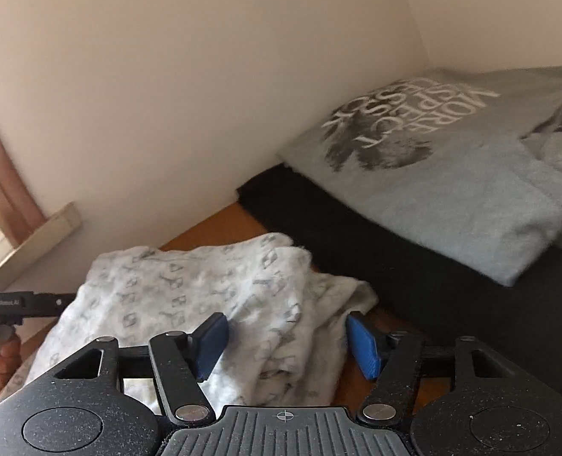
Would the black garment located at (407, 266) be farther from the viewpoint than pixel (419, 320)? Answer: yes
Would the grey T-shirt located at (450, 163) be farther from the viewpoint than pixel (243, 91)? Answer: no
Would pixel (130, 232) be farther from the viewpoint than pixel (517, 325)? Answer: yes
How much distance separates the camera from pixel (170, 117), in inches? A rough figure will do. Spell it out. Answer: thirteen inches
